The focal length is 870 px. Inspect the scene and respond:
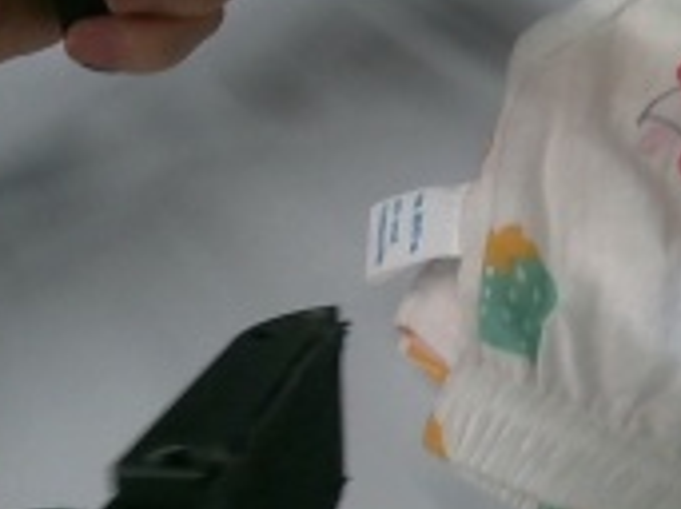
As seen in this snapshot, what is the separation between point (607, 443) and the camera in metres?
0.150

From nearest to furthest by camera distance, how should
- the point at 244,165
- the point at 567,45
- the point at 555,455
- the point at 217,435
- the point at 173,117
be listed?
the point at 217,435
the point at 555,455
the point at 567,45
the point at 244,165
the point at 173,117

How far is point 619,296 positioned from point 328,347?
3.60 inches

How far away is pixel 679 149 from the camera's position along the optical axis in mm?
179

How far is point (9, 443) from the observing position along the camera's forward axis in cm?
28.5

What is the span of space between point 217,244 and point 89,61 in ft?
0.206

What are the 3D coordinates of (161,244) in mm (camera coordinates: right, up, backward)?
(-54, 3, -292)

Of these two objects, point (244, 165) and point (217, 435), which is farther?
point (244, 165)

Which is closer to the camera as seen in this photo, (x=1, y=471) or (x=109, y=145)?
(x=1, y=471)

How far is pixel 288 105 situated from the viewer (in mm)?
291

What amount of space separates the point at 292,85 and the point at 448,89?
6.1 centimetres

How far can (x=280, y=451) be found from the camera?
0.079 metres

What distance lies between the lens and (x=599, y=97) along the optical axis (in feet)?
0.610

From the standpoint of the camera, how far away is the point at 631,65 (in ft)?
0.611

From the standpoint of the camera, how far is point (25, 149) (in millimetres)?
363

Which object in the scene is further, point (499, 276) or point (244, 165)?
point (244, 165)

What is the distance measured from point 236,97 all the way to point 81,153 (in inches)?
2.72

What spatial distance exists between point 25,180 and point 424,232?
0.201 metres

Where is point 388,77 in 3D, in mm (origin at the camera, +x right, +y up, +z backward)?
(16, 54, -271)

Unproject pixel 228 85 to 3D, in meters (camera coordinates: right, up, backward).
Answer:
(-0.036, 0.058, -0.314)

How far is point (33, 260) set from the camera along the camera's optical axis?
0.325 m

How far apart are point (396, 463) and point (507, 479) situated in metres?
0.051

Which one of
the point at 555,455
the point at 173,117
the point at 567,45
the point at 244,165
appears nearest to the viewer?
the point at 555,455
